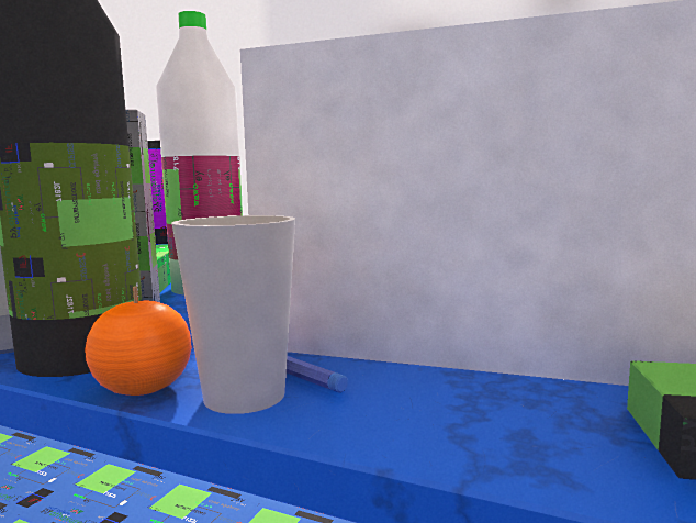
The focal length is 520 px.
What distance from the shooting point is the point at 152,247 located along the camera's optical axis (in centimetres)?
47.7

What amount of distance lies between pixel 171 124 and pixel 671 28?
461 mm

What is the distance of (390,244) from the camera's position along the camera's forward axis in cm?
35.4

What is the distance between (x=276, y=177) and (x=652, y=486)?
0.283 m

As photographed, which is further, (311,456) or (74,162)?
(74,162)

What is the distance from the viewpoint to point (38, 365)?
0.352m

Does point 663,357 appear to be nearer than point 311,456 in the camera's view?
No

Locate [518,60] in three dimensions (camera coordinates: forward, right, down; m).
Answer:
(0.310, 0.102, -0.120)

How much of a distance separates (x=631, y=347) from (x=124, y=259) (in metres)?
0.341

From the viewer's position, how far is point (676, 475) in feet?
0.732

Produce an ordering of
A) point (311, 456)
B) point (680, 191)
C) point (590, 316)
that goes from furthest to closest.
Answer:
point (590, 316)
point (680, 191)
point (311, 456)

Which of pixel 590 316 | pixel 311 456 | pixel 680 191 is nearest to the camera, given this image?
pixel 311 456

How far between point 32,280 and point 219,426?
17.0 centimetres

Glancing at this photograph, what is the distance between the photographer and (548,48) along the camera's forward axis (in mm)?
304

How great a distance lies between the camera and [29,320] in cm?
34.7

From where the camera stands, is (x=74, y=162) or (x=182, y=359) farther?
(x=74, y=162)

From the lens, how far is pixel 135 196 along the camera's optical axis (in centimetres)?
45.2

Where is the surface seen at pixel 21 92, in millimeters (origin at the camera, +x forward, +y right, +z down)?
(322, -202, -104)

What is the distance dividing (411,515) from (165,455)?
0.141 metres

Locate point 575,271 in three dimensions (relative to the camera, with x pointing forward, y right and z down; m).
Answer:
(0.318, 0.140, 0.006)

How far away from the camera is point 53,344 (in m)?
0.349

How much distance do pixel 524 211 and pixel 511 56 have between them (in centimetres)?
9.3

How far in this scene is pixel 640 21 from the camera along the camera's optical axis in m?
0.287
